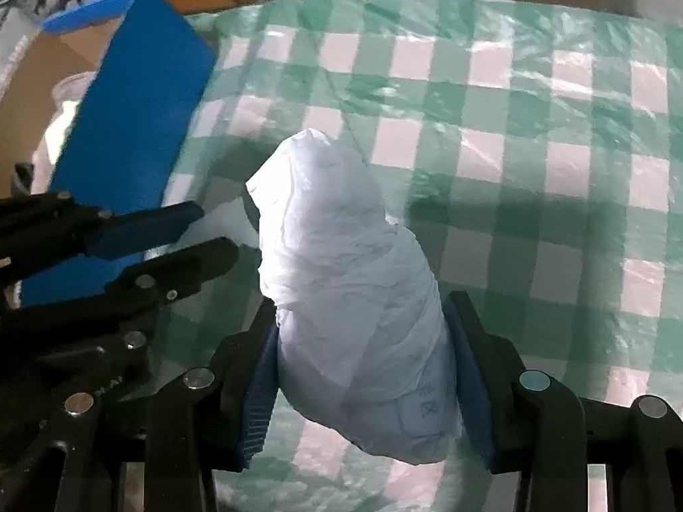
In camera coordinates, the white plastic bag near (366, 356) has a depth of nine centimetres.
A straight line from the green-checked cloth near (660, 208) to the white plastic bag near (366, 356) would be twenty-four centimetres long.
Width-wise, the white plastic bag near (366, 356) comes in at four centimetres.
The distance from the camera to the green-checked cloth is twenty-two centimetres.
